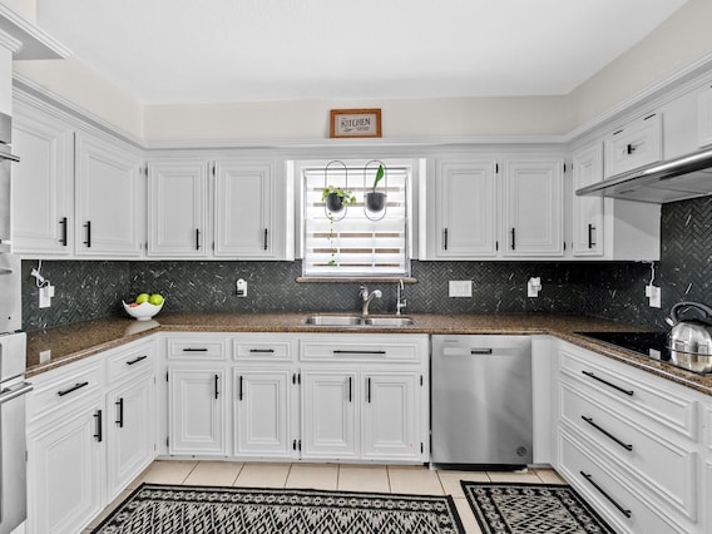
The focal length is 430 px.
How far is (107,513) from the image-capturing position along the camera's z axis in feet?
7.18

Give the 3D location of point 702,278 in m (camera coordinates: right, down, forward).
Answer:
(1.80, 0.06, 2.30)

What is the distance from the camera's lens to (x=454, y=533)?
209cm

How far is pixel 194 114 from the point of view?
3.21 meters

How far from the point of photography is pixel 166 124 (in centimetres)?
321

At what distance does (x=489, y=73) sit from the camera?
2.82 metres

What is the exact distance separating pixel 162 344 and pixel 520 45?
279cm

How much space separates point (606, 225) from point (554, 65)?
1.04m

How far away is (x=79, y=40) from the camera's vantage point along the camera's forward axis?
2331mm

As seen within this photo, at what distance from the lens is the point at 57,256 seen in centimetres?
222

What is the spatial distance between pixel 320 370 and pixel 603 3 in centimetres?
243

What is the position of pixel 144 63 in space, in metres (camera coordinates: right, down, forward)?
(-1.30, -1.25, 2.60)

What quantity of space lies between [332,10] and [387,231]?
166cm

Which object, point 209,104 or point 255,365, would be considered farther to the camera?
point 209,104

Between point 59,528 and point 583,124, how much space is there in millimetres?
3467

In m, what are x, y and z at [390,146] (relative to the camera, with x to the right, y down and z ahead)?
(0.24, -0.86, 3.05)

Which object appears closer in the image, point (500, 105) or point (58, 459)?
point (58, 459)

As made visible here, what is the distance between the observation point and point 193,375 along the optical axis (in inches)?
107

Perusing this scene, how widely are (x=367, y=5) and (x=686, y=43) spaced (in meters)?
1.56

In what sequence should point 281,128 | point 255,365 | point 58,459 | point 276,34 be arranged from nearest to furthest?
point 58,459 → point 276,34 → point 255,365 → point 281,128

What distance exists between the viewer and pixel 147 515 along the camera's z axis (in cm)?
217

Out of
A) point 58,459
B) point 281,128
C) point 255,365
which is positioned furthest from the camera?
point 281,128

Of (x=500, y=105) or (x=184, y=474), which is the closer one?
(x=184, y=474)
